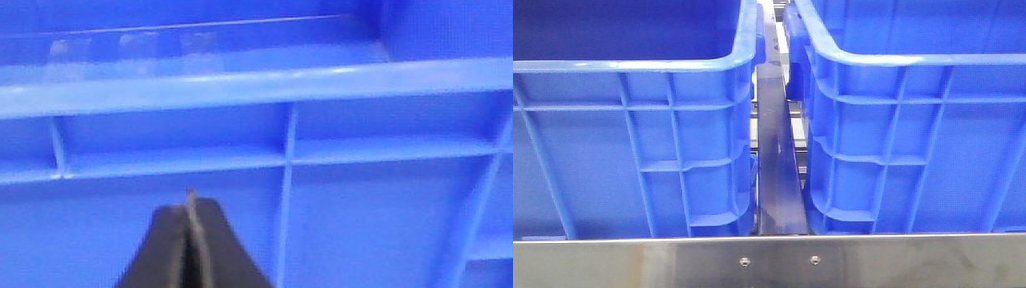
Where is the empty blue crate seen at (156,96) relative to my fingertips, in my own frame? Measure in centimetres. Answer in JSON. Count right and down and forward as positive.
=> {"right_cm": -0.8, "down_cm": -1.0, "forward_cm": 5.3}
